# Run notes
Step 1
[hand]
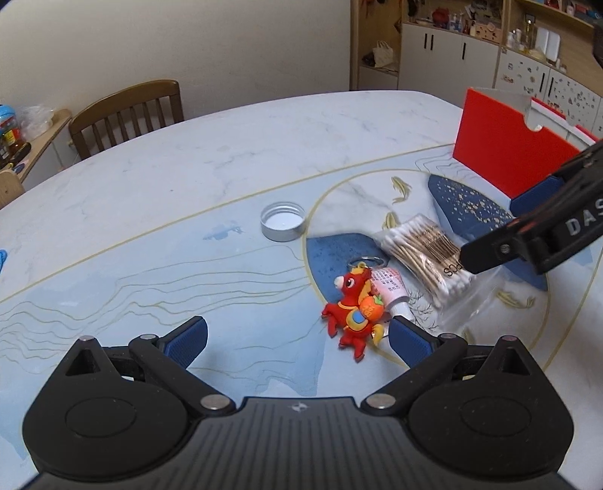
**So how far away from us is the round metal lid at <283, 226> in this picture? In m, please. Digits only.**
0.244

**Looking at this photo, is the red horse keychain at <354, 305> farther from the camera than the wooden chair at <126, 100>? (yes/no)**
no

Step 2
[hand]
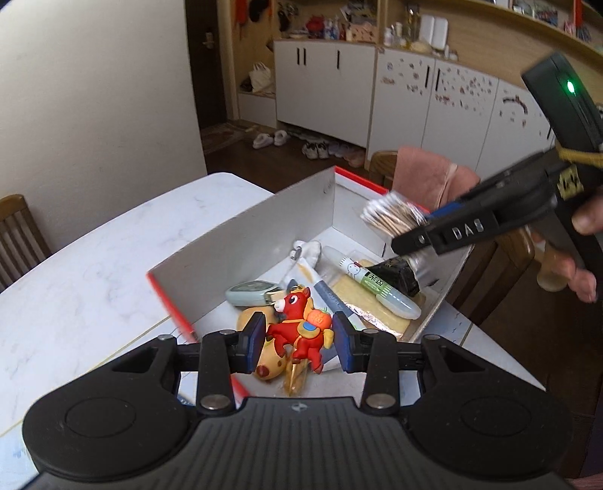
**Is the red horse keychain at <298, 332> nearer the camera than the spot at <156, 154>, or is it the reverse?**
red horse keychain at <298, 332>

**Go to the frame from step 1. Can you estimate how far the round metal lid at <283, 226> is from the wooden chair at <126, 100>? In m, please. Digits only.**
0.989

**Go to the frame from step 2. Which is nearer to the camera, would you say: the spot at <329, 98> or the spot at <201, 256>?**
spot at <201, 256>

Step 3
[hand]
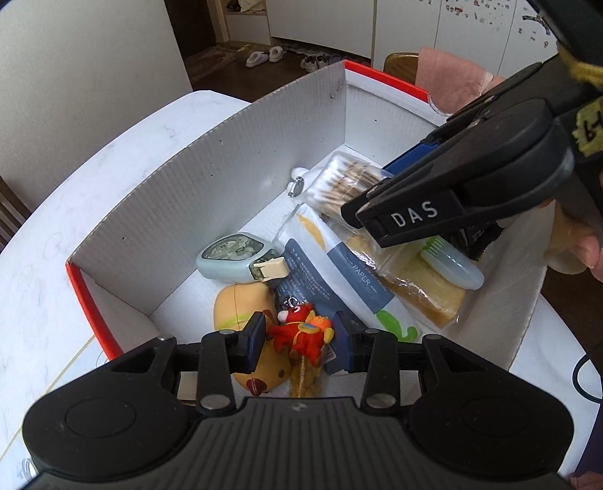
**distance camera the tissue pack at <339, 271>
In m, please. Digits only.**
0.164

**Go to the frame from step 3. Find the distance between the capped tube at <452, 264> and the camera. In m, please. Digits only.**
0.183

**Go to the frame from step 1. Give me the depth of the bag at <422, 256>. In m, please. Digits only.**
0.197

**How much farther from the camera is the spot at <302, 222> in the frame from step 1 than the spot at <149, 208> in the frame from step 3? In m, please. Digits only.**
0.068

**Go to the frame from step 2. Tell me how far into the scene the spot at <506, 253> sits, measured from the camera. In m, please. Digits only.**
0.467

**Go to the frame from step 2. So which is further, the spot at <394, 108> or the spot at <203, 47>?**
spot at <203, 47>

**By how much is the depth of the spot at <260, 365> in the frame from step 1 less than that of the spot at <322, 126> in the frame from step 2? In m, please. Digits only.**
2.039

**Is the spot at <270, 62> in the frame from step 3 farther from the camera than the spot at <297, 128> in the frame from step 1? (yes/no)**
yes

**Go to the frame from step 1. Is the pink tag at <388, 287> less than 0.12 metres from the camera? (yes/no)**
no

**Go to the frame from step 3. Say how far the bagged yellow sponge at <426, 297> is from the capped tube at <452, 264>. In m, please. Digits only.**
0.033

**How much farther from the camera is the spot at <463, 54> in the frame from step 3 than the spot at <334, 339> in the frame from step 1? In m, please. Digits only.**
0.921

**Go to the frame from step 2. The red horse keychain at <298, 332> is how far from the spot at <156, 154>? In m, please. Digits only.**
1.259

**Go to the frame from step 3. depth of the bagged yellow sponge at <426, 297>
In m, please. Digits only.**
0.196

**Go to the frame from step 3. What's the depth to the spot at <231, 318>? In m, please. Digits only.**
0.173

